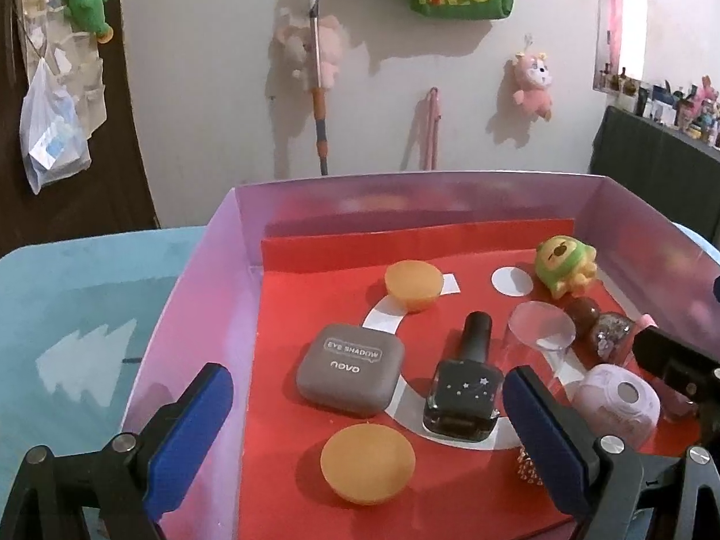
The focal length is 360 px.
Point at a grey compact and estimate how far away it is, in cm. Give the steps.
Location: (351, 368)
Edges: (305, 355), (397, 381)
Size in the image = sqrt((397 - 305)^2 + (381 - 355)^2) = 96 px
True size: about 4.7 cm
Depth = focal length * true size / size in the image = 360 * 4.7 / 96 = 17.6 cm
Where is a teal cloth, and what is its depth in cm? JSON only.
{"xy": [82, 306], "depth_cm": 22.5}
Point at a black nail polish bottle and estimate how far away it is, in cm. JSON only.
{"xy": [459, 410], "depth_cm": 14.2}
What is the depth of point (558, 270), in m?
0.21
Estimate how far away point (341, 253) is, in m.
0.25
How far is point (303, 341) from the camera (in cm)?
20.2
